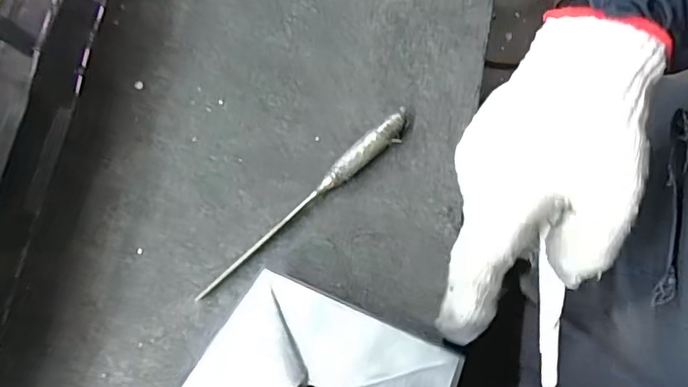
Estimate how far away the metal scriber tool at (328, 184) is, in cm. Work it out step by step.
Opposite edges: (197, 295), (411, 123)
True size across the view: about 18.3 cm
Size in pixels = sqrt((411 - 197)^2 + (295 - 123)^2) = 275 px
Focal length: about 490 px
Depth = focal length * true size / size in pixels = 490 * 18.3 / 275 = 32.6 cm
